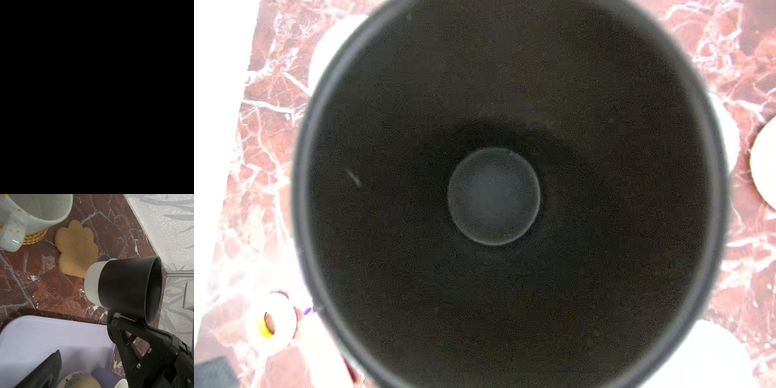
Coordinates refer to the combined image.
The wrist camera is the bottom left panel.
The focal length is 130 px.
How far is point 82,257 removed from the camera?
324 millimetres

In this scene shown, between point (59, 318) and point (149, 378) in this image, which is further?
point (59, 318)

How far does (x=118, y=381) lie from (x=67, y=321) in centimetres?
19.5

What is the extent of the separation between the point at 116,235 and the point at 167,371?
15.15 inches

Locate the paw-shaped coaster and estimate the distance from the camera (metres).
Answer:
(76, 249), 0.310 metres

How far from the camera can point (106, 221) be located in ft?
1.232

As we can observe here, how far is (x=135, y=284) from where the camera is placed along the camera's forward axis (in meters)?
0.145

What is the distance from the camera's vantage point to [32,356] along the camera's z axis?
268 mm

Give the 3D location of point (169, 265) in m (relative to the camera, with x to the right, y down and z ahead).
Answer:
(0.494, -0.159, 0.791)

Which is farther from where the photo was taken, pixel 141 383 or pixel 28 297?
pixel 28 297

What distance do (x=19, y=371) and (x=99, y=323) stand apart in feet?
0.654

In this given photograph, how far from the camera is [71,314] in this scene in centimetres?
32.2

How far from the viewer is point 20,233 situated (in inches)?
6.25

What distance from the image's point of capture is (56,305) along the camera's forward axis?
29.5 centimetres

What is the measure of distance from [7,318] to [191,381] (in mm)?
264

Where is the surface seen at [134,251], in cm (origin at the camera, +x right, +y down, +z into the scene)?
(15.4, -15.1, 49.4)

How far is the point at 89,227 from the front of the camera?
0.328 meters

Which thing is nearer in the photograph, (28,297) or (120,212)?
(28,297)
